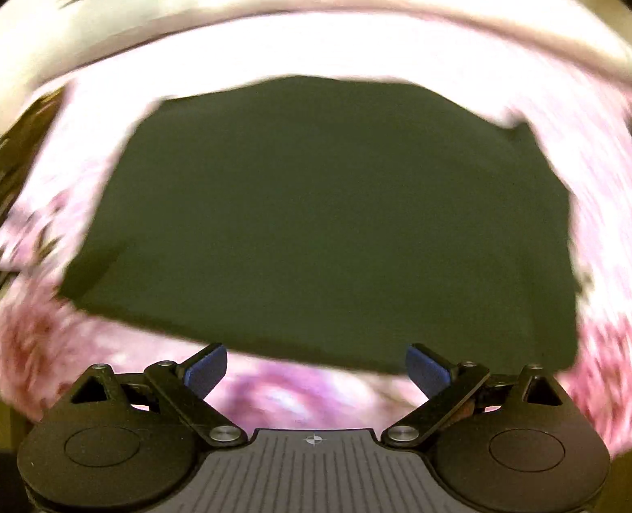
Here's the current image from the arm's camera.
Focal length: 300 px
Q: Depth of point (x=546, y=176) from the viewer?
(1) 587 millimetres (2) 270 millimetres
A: (2) 270 millimetres
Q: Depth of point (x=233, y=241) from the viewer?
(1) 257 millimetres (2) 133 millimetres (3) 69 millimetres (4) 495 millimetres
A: (1) 257 millimetres
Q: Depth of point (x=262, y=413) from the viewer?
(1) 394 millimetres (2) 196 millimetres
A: (2) 196 millimetres
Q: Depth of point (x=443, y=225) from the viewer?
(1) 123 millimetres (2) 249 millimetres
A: (2) 249 millimetres
